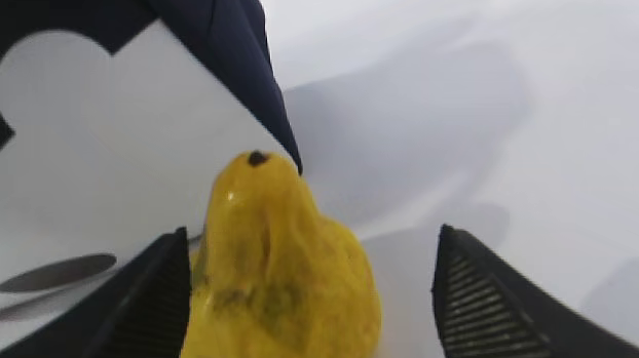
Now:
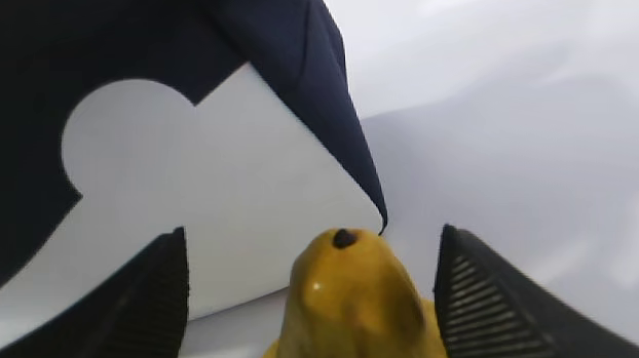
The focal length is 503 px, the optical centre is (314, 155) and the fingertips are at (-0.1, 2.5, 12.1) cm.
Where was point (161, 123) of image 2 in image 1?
[83, 70]
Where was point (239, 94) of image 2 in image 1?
[153, 47]
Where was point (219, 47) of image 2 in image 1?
[131, 4]
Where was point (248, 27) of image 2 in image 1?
out of view
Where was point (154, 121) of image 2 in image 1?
[76, 68]
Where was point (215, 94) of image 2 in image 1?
[130, 46]
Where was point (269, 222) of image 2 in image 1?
[187, 164]
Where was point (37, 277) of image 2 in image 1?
out of view
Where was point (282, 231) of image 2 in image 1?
[199, 172]
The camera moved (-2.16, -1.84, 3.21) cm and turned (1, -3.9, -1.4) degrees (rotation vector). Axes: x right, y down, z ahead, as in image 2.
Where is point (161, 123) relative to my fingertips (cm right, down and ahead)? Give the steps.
Match in image 1: (83, 70)
Lens distortion: small
Without the rotation = (83, 70) rotated by (-1, 3.9, 1.4) degrees = (126, 76)
Parallax in y = 76 - 123 = -47 px
Pixels from centre = 76 - 155 = -79 px
Depth = (focal length * move down - pixels from centre * move ahead) / parallax = (503 * (-1.84) - (-79) * 3.21) / (-47) = (-925.52 - (-253.59)) / (-47) = -671.93 / (-47) = 14.3 cm
Right of the camera = (x - centre x) * depth / focal length = (161 - 314) * 14.3 / 503 = -4.3 cm
Down from the camera = (y - centre y) * depth / focal length = (123 - 155) * 14.3 / 503 = -0.9 cm
Offset = (right, down, depth) - fingertips = (-4.3, -0.9, 14.3) - (-0.1, 2.5, 12.1) = (-4.2, -3.4, 2.2) cm
Between the fingers? no
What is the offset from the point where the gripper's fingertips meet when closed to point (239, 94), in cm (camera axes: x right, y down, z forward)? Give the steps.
Match in image 1: (153, 47)
Lens distortion: small
Without the rotation = (153, 47) rotated by (-1, 3.9, 1.4) degrees = (193, 55)
Parallax in x = 193 - 239 = -46 px
Pixels from centre = 193 - 314 = -121 px
Depth = (focal length * move right - pixels from centre * move ahead) / parallax = (503 * (-2.16) - (-121) * 3.21) / (-46) = (-1086.48 - (-388.41)) / (-46) = -698.07 / (-46) = 15.2 cm
Right of the camera = (x - centre x) * depth / focal length = (239 - 314) * 15.2 / 503 = -2.3 cm
Down from the camera = (y - centre y) * depth / focal length = (94 - 155) * 15.2 / 503 = -1.8 cm
Offset = (right, down, depth) - fingertips = (-2.3, -1.8, 15.2) - (-0.1, 2.5, 12.1) = (-2.2, -4.3, 3.1) cm
Between the fingers? no
